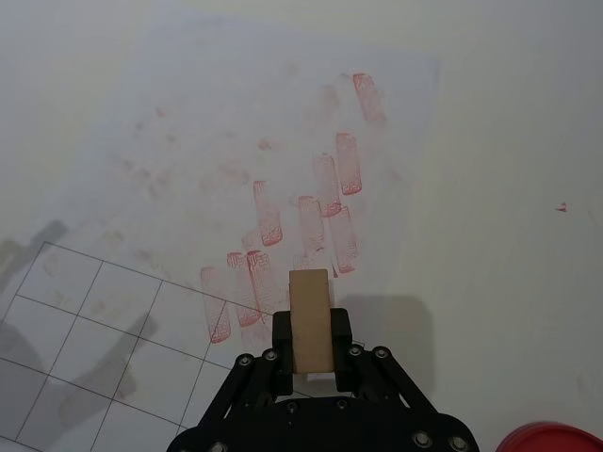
The true width of the paper is 20.7 cm.
Measured point to point, the paper seen at (252, 154) and the lid seen at (543, 437) are 21.2 cm apart.
The lid lies at roughly 17.1 cm from the camera.
